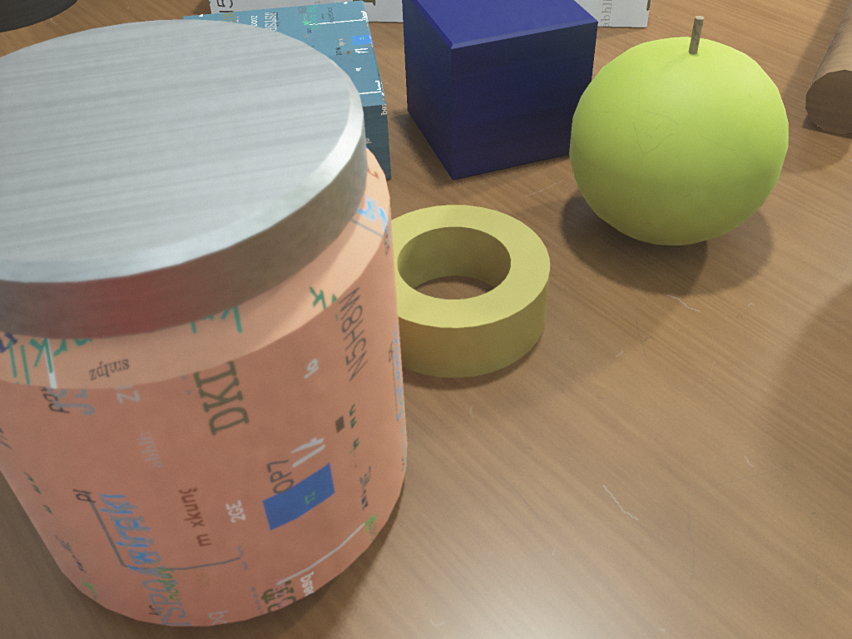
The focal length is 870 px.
What distance separates the block near <496, 78> from the camera? Measure in mm. No need to be exact. Tell me briefly.
The block near <496, 78> sits 282 mm from the camera.
From this vantage point, how far off is the jar near <195, 317>? Measure in mm. No need to be exact. Answer in a sentence.
The distance from the camera to the jar near <195, 317> is 129 mm.
What's the as-the-crow-flies distance from the spot at pixel <354, 43> to the spot at pixel <445, 362>? Measure in mm. No need to be exact. Answer in a sentence.
A straight line from the spot at pixel <354, 43> to the spot at pixel <445, 362> would be 144 mm long.
Determine whether the spot at pixel <216, 46> is positioned farther from the camera than the spot at pixel <719, 243>. (yes/no)
No.
What's the z-distance of the spot at pixel <71, 352> from the camera? Measure in mm. No need to be exact. Use a full sentence.
The camera's distance to the spot at pixel <71, 352> comes out to 129 mm.
